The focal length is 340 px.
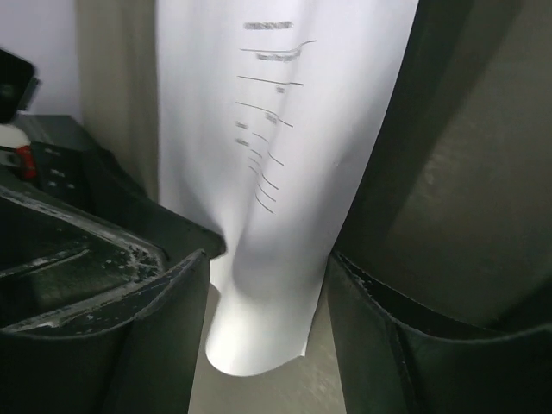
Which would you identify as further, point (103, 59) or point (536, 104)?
point (103, 59)

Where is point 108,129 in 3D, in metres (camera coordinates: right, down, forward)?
(-0.169, -0.081, 0.338)

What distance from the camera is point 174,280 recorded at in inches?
4.02

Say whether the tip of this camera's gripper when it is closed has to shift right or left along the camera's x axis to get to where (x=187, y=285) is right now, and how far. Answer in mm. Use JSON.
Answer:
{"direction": "left", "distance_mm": 24}

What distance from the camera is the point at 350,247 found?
0.458 ft

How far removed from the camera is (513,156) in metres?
0.09

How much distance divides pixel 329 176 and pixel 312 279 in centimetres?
5.0

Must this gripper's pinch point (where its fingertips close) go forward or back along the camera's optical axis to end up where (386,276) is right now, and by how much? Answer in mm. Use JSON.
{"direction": "back", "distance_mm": 20}

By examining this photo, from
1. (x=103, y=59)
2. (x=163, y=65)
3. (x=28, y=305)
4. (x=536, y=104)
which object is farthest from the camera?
(x=103, y=59)

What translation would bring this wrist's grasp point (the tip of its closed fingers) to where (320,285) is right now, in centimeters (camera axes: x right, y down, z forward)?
(2.4, 1.4, 0.5)

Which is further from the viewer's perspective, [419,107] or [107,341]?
[419,107]

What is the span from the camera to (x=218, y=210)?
21.0 cm

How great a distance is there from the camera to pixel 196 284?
117mm

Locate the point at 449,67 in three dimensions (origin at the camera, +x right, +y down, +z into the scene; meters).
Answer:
(0.052, -0.043, 0.100)

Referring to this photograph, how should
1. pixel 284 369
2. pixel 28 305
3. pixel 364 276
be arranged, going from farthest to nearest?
pixel 284 369
pixel 28 305
pixel 364 276

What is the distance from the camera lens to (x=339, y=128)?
11.7 cm

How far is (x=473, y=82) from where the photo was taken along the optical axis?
9.6 cm

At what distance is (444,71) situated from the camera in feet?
0.33

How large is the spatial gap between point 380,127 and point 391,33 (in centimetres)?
2.9

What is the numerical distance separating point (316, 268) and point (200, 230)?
9.3 cm

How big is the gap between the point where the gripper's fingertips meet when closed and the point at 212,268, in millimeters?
88

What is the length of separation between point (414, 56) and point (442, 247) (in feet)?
0.20

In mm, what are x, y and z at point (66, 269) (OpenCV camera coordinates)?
(-86, 25, 138)

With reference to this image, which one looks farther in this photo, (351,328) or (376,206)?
(376,206)

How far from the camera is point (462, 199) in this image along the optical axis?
104 mm

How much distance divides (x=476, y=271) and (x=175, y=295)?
9.1 centimetres

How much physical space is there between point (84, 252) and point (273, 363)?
4.01 inches
